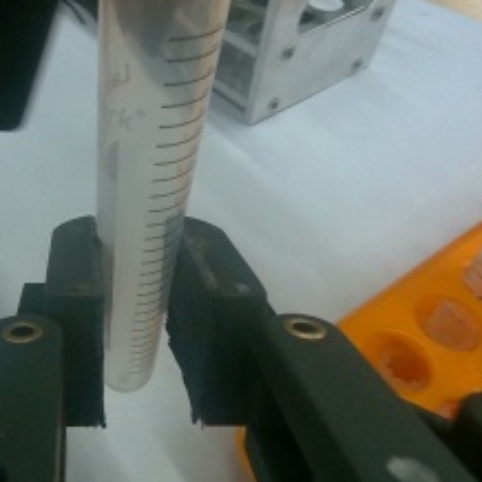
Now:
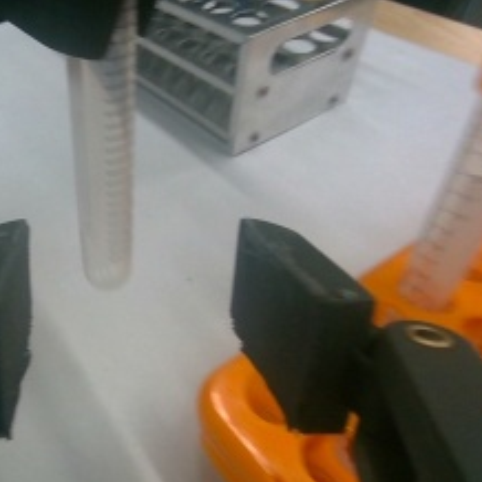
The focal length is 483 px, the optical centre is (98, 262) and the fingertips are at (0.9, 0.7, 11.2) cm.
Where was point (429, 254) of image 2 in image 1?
out of view
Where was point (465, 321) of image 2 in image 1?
out of view
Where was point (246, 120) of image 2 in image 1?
[268, 85]
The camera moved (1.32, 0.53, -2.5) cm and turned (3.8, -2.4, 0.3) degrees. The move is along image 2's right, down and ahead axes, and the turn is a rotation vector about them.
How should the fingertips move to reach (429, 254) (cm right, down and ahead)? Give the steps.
Same point in image 1: out of view, so can't triangulate
Estimated depth ≈ 14.6 cm
Right of the camera = (x − centre x) × depth ÷ focal length = (429 − 98) × 14.6 ÷ 483 = 10.0 cm
Down from the camera = (y − centre y) × depth ÷ focal length = (254 − 262) × 14.6 ÷ 483 = -0.2 cm
Offset = (right, down, depth) − fingertips = (10.0, -0.2, 14.6) − (0.9, 0.7, 11.2) = (9.1, -0.9, 3.4) cm
Between the fingers? no
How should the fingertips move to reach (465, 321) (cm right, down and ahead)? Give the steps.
Same point in image 1: out of view, so can't triangulate
Estimated depth ≈ 15.3 cm
Right of the camera ≈ 11.8 cm
Down from the camera ≈ 1.9 cm
Offset = (right, down, depth) − fingertips = (11.8, 1.9, 15.3) − (0.9, 0.7, 11.2) = (10.9, 1.2, 4.1) cm
Between the fingers? no
